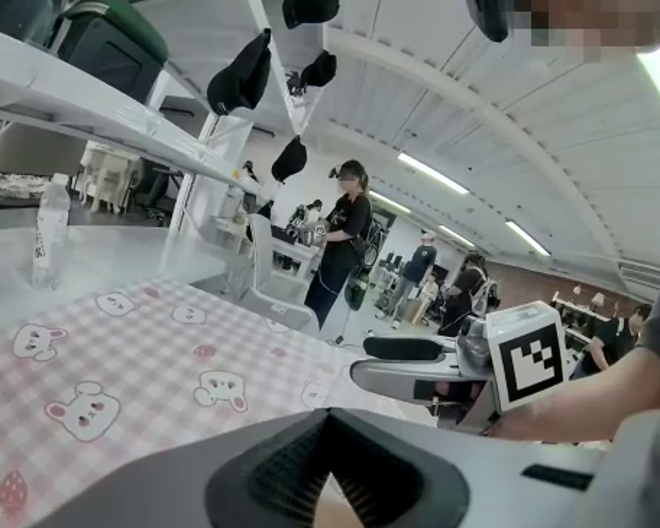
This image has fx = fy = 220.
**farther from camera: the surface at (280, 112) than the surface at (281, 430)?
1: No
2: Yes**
2

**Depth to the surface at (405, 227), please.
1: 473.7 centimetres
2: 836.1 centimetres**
1

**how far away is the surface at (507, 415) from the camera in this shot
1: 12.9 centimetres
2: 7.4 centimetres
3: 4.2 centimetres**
1

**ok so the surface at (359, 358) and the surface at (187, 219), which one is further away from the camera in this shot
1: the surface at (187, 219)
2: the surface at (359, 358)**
1

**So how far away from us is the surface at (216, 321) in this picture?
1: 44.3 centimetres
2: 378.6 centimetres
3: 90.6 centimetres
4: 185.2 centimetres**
1

